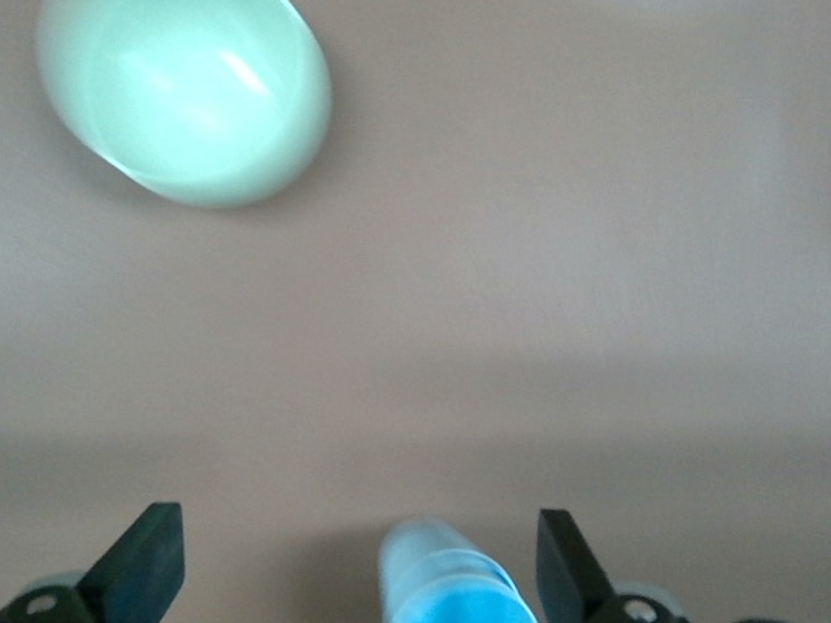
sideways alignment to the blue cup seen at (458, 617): right by 4cm
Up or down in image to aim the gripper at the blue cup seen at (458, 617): down
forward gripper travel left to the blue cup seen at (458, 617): 12cm
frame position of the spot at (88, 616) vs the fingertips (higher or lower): lower
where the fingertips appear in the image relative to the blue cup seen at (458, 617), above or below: above
